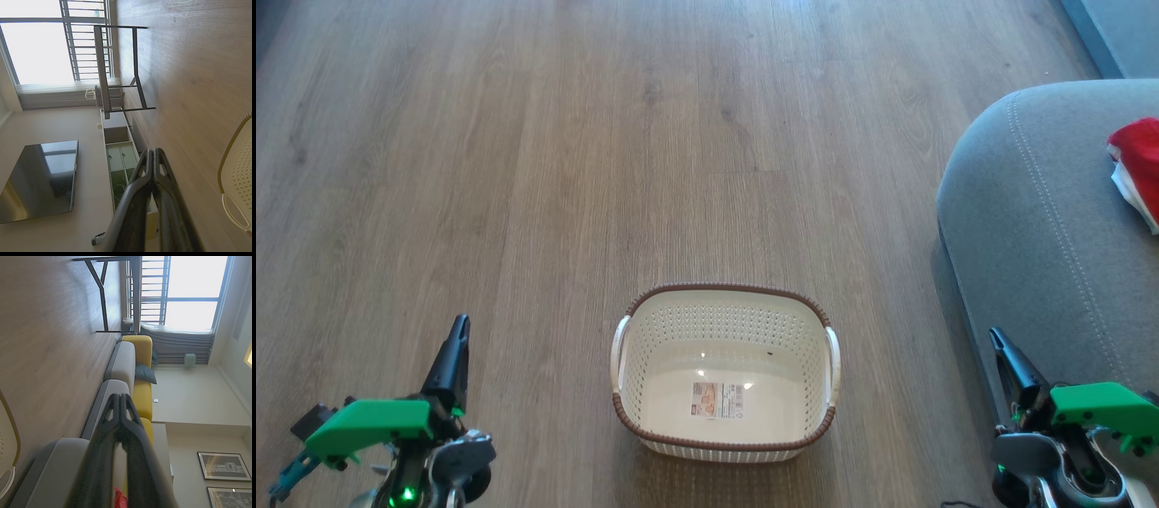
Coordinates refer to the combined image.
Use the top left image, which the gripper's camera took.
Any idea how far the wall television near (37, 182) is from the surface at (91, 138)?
1.00 metres
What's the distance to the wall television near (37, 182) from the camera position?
1.99 metres
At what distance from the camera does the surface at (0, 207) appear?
1.75 metres
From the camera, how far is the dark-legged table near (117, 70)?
3.59 metres
